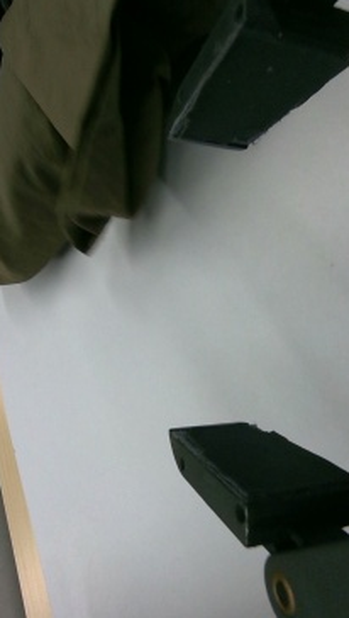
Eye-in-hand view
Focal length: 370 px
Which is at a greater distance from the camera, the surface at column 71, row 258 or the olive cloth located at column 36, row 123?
the surface at column 71, row 258

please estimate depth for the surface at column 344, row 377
around 178 mm

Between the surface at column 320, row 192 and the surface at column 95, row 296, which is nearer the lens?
the surface at column 320, row 192

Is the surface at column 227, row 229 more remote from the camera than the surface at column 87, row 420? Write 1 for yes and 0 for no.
0

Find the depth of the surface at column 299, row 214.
around 199 mm

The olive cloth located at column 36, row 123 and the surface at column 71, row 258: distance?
around 121 mm

